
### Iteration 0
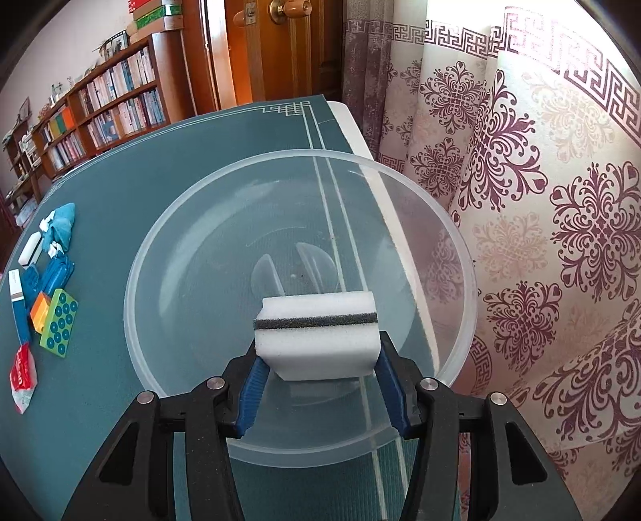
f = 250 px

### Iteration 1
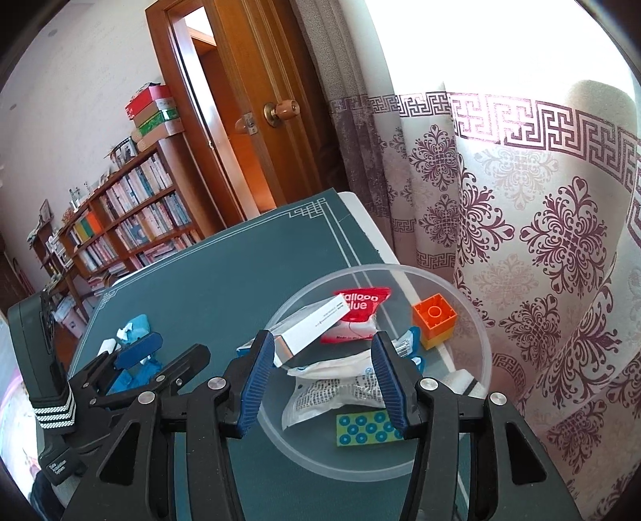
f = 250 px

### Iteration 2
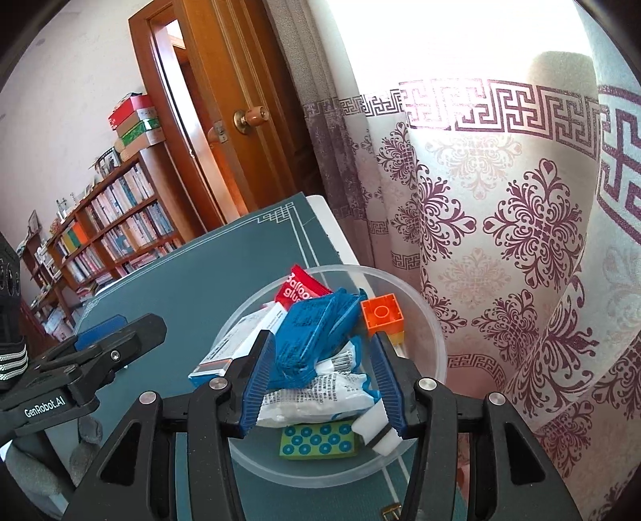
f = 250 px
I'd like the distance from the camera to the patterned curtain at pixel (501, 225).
20.0 cm
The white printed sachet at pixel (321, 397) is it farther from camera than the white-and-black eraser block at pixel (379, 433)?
yes
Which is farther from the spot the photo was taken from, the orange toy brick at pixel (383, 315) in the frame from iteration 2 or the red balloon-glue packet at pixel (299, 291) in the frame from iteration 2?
the red balloon-glue packet
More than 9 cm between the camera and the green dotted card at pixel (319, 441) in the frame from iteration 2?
yes
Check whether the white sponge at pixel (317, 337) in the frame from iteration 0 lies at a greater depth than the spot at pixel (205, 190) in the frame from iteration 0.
no
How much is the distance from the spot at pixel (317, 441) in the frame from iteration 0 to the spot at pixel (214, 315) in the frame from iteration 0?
10.0 cm
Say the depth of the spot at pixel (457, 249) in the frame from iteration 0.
14.4 cm
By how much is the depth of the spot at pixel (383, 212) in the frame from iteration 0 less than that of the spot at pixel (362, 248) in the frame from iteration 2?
74.2 cm
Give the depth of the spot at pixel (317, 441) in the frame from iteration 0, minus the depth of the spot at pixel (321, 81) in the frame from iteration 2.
-49.4 cm
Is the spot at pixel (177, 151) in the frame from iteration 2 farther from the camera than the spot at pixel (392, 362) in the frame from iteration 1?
yes
